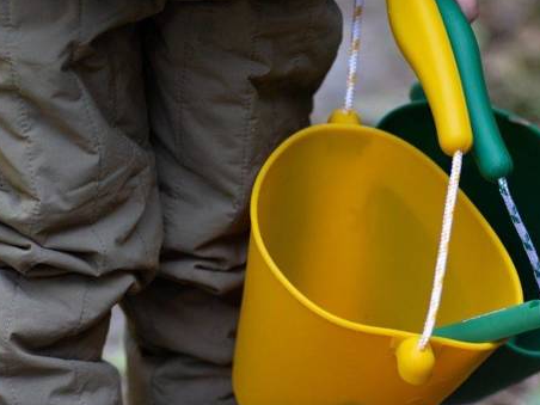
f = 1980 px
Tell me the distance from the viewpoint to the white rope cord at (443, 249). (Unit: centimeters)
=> 101.7
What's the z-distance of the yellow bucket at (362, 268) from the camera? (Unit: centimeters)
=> 115.6
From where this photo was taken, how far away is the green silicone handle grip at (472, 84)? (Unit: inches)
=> 41.3
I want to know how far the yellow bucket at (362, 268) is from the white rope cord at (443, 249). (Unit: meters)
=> 0.144
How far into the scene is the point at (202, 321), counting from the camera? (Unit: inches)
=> 45.3
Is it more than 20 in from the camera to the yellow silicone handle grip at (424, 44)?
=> yes
